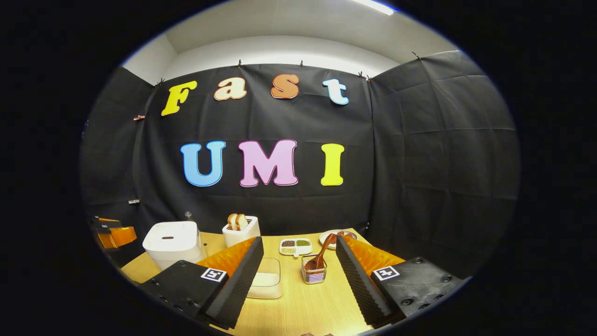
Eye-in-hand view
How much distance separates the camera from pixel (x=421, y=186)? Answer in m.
0.699

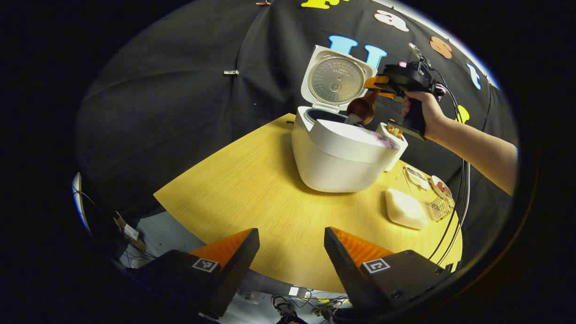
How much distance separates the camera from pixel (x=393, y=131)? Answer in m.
0.494

